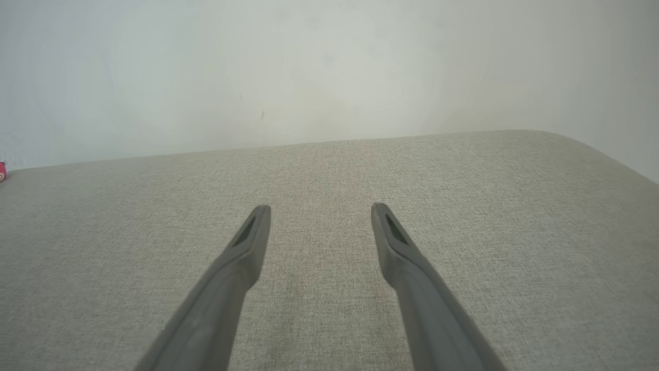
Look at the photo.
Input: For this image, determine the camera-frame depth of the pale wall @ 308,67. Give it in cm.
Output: 44cm
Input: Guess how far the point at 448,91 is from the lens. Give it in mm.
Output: 463mm
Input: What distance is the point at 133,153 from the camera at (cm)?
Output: 53cm
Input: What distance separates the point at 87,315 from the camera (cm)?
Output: 15cm
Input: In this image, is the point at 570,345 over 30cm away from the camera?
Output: No
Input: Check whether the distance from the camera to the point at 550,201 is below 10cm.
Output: No
